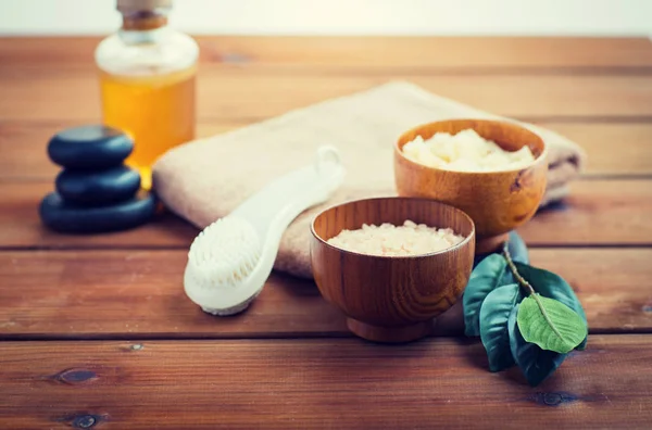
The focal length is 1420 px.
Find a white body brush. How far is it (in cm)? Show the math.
Position in the image: (253, 238)
Edges: (192, 301), (336, 151)
Apparent size = sqrt((336 - 192)**2 + (301 - 151)**2) = 208 px
Real size ~ 13.5 cm
Depth = focal length * real size / apparent size = 1420 * 13.5 / 208 = 92.2 cm
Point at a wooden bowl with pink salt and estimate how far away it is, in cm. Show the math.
Position in the image: (391, 264)
Edges: (313, 268), (472, 257)
Apparent size = sqrt((472 - 313)**2 + (268 - 257)**2) = 159 px
Real size ~ 9.6 cm
Depth = focal length * real size / apparent size = 1420 * 9.6 / 159 = 85.7 cm
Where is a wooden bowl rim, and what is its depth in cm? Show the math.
Position in the image: (395, 256)
Edges: (310, 226), (475, 230)
Apparent size = sqrt((475 - 310)**2 + (230 - 226)**2) = 165 px
Real size ~ 10.1 cm
Depth = focal length * real size / apparent size = 1420 * 10.1 / 165 = 86.9 cm
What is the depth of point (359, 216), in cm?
91.5
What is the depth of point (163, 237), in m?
1.040
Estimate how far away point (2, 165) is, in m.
1.179
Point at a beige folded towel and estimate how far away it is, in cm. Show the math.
Position in the image: (297, 143)
Edges: (157, 182), (574, 143)
Apparent size = sqrt((574 - 157)**2 + (182 - 143)**2) = 419 px
Real size ~ 32.5 cm
Depth = focal length * real size / apparent size = 1420 * 32.5 / 419 = 110.1 cm
